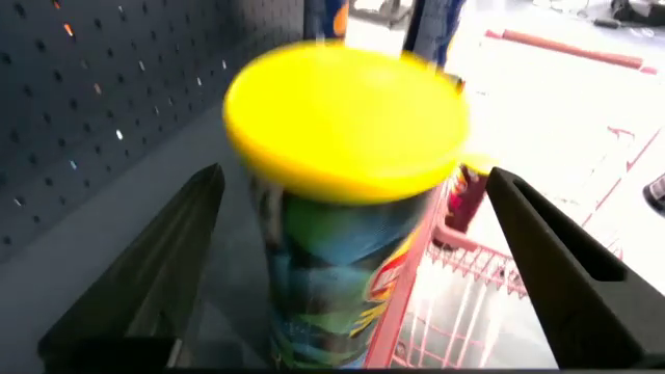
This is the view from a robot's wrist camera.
camera range to the spot at pixel (x=124, y=142) ... 333 mm
true distance the spot at pixel (x=235, y=267) to the spot at pixel (x=68, y=248) ... 144 mm
the spot at pixel (x=12, y=55) observed depth ... 234 mm
depth at the spot at pixel (x=68, y=248) ... 284 mm
range to the spot at pixel (x=35, y=89) ... 251 mm
the spot at pixel (x=235, y=267) z-depth ... 280 mm
the spot at pixel (x=35, y=89) distance from the spot at pixel (x=78, y=185) ... 91 mm
distance camera to the spot at pixel (x=78, y=185) ... 308 mm
